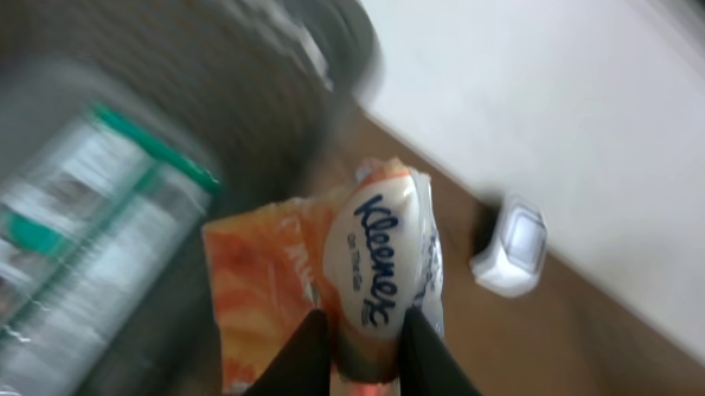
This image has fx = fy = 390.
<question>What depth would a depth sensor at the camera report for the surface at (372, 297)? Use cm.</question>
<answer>roughly 8.6cm</answer>
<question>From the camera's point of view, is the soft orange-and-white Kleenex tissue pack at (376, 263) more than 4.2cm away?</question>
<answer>yep</answer>
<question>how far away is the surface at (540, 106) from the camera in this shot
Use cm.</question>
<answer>roughly 52.8cm</answer>
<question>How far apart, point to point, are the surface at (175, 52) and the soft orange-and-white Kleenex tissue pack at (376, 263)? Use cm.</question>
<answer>roughly 35.0cm</answer>
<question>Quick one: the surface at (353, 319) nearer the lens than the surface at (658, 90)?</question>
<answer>yep</answer>
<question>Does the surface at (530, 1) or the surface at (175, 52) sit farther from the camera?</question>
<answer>the surface at (530, 1)</answer>
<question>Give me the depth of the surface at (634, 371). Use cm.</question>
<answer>roughly 72.4cm</answer>
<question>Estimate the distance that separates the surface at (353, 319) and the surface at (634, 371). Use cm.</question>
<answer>roughly 88.9cm</answer>
